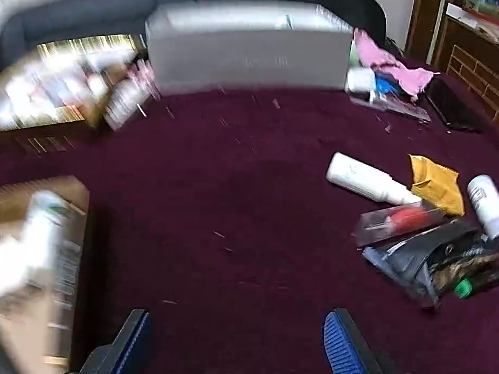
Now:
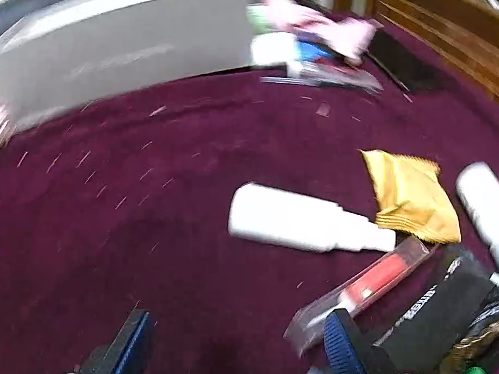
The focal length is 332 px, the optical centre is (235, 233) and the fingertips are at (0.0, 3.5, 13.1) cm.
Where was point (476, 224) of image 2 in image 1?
[476, 210]
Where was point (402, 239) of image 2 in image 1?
[426, 204]
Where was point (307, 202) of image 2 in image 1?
[372, 170]
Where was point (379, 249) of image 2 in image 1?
[410, 204]
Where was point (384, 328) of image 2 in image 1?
[405, 237]
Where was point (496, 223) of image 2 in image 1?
[488, 209]
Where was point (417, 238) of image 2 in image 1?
[435, 206]
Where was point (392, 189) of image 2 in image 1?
[423, 174]
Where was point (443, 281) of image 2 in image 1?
[444, 224]
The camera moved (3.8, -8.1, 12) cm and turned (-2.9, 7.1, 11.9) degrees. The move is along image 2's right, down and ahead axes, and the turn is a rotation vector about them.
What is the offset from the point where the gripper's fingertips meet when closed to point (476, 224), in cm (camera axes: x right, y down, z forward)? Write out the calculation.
In image 1: (476, 210)
Lens distortion: too large to triangulate
Depth by eye ≈ 19.0 cm
Right of the camera ≈ 17.1 cm
Down from the camera ≈ -0.7 cm
From the fingertips = (right, down, depth) − fingertips = (17.1, -0.7, 19.0) − (0.0, 3.5, 13.1) = (17.1, -4.2, 5.9) cm
Would closing now pinch that exact spot? no
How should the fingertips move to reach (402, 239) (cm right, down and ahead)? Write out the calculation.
In image 1: (426, 204)
Lens distortion: too large to triangulate
Depth by eye ≈ 18.4 cm
Right of the camera ≈ 10.2 cm
Down from the camera ≈ 0.4 cm
From the fingertips = (right, down, depth) − fingertips = (10.2, 0.4, 18.4) − (0.0, 3.5, 13.1) = (10.2, -3.1, 5.3) cm
Would closing now pinch that exact spot? no
